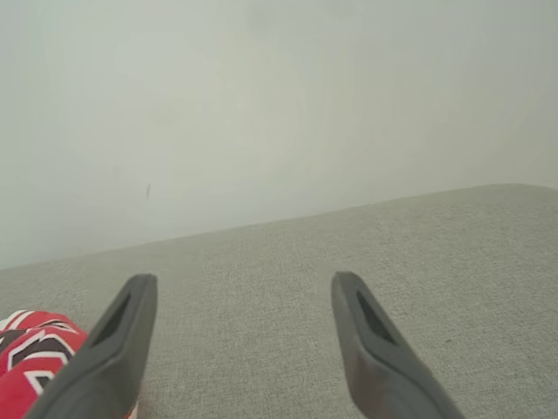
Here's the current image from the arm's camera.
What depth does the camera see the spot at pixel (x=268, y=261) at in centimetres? ~35.8 cm
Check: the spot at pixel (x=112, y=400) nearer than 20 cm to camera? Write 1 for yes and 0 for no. 1
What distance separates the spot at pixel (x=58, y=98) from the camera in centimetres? ~50.8 cm
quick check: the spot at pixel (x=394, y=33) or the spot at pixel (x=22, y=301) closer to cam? the spot at pixel (x=22, y=301)
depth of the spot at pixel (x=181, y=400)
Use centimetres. ~23.6 cm
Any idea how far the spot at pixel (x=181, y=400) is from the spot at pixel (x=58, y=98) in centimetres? ~41.2 cm
